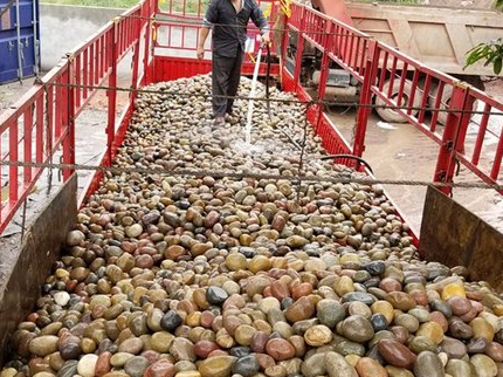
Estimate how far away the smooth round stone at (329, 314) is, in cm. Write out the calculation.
Endpoints: (316, 314), (346, 314)
Real span ≈ 13.0 cm
Span in pixels = 346 - 316 = 30 px
Focal length ≈ 670 px
Distance from the camera = focal length * real span / span in pixels = 670 * 13.0 / 30 = 290.3 cm
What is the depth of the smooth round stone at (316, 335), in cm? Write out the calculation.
Endpoints: (303, 335), (332, 335)
Real span ≈ 11.9 cm
Span in pixels = 332 - 303 = 29 px
Distance from the camera = focal length * real span / span in pixels = 670 * 11.9 / 29 = 274.9 cm
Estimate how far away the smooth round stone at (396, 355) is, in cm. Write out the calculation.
Endpoints: (377, 348), (415, 358)
Real span ≈ 15.3 cm
Span in pixels = sqrt((415 - 377)^2 + (358 - 348)^2) = 39 px
Distance from the camera = focal length * real span / span in pixels = 670 * 15.3 / 39 = 262.8 cm
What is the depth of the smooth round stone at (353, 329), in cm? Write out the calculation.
Endpoints: (336, 329), (373, 329)
Real span ≈ 15.1 cm
Span in pixels = 373 - 336 = 37 px
Distance from the camera = focal length * real span / span in pixels = 670 * 15.1 / 37 = 273.4 cm
